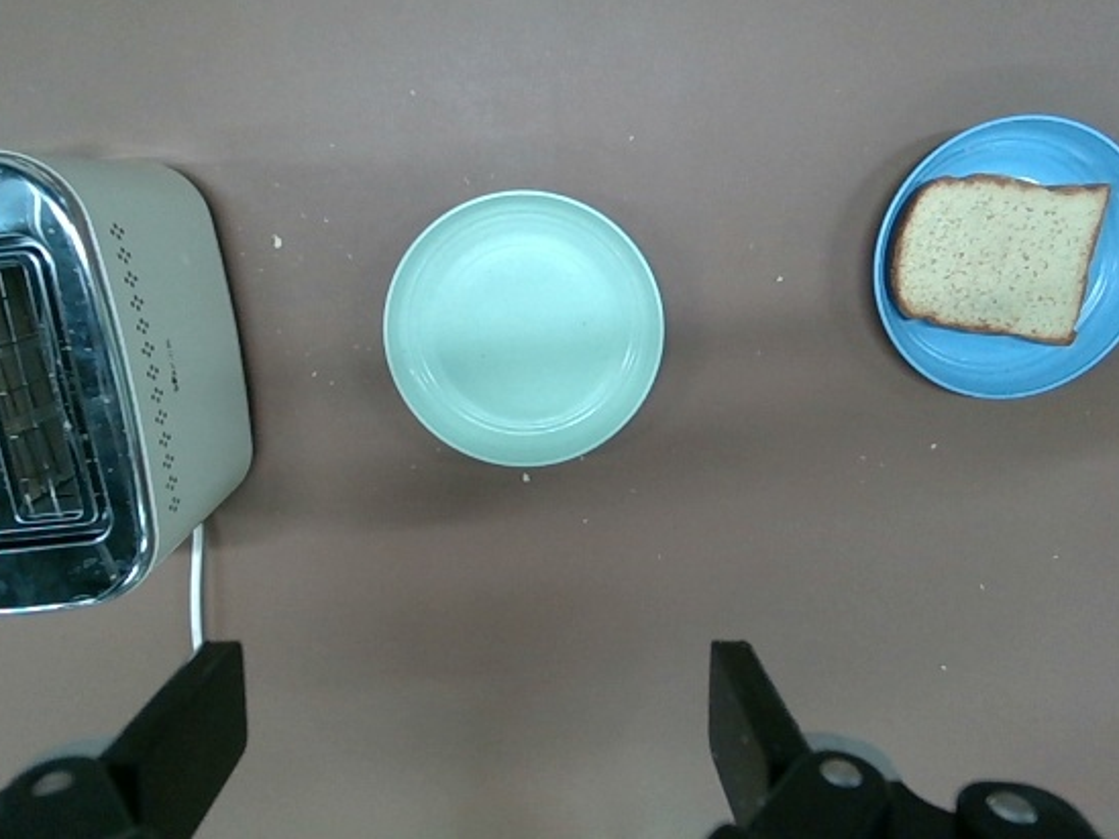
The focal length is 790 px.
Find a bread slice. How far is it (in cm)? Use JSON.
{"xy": [993, 253], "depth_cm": 54.9}
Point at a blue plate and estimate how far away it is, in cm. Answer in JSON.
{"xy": [1034, 147], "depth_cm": 54.8}
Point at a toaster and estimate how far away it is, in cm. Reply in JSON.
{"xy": [72, 273], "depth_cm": 39.8}
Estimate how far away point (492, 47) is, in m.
0.547
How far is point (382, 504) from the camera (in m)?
0.617
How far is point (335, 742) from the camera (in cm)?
66.2
